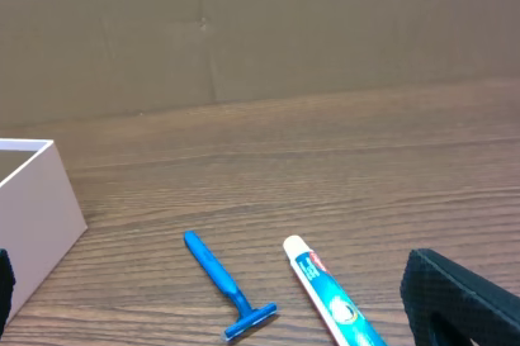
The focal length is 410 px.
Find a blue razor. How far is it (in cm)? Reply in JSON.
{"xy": [251, 316], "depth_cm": 28.3}
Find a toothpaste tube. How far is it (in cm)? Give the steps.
Position in the image: (353, 332)
Edge pixels: (319, 309), (343, 290)
Size in pixels = √((343 − 319)² + (309 − 290)²) = 31 px
True size ≈ 2.0 cm
Depth = focal length × true size ÷ size in pixels = 410 × 2.0 ÷ 31 = 26.5 cm
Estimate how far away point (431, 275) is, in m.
0.08
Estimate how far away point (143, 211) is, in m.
0.43
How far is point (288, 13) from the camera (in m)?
0.57
